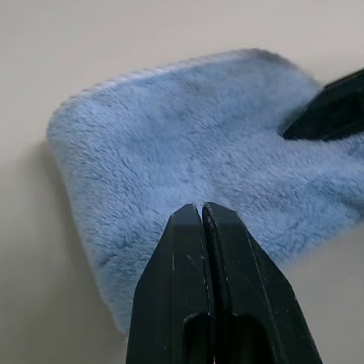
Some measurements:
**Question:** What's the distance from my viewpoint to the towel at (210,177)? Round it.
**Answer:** Around 15 centimetres

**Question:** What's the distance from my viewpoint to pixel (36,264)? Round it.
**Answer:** Around 15 centimetres

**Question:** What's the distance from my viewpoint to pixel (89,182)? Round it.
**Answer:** Around 14 centimetres

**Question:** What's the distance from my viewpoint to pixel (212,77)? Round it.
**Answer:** Around 19 centimetres

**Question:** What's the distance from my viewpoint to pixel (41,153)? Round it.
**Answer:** Around 20 centimetres

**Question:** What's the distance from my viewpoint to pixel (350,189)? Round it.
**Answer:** Around 14 centimetres

